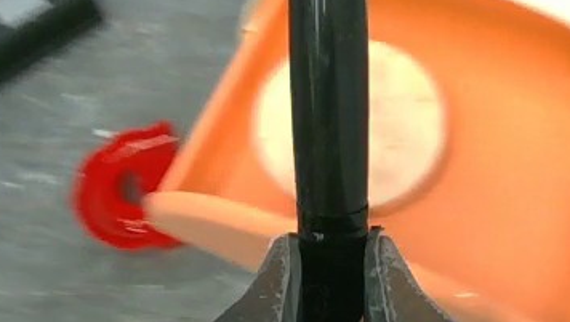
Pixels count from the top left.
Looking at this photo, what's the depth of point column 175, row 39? Approximately 0.588 m.
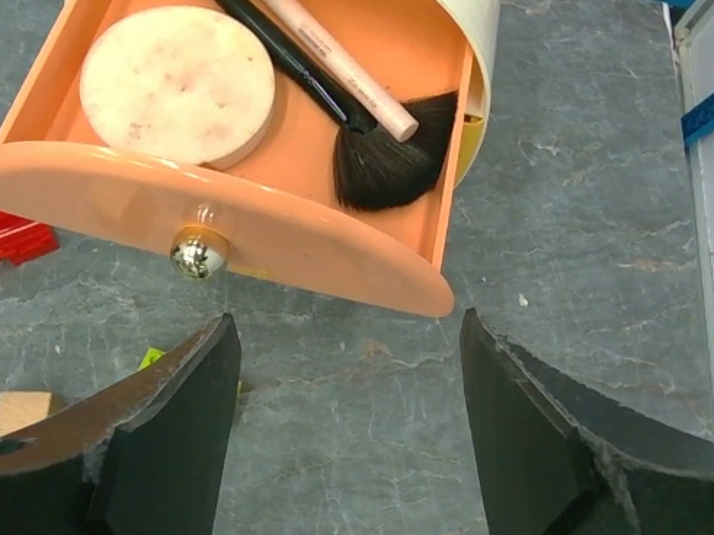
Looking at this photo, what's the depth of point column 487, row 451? Approximately 0.121 m.
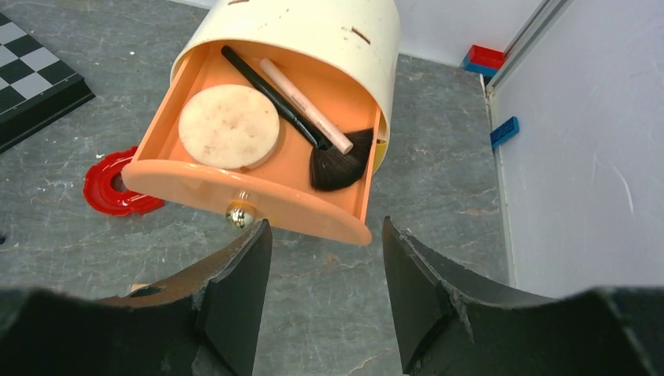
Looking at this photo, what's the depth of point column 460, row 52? Approximately 0.681 m.
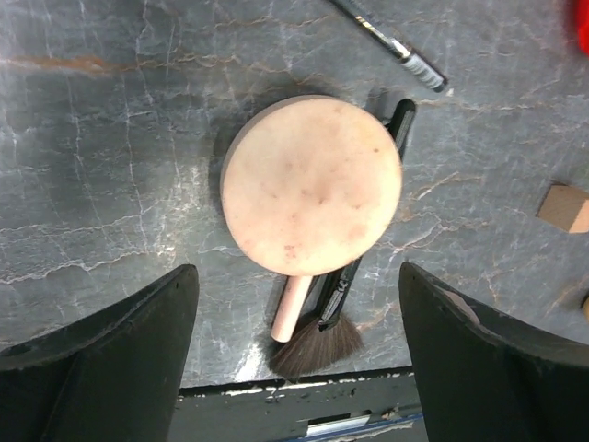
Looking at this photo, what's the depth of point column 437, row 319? Approximately 0.104 m.
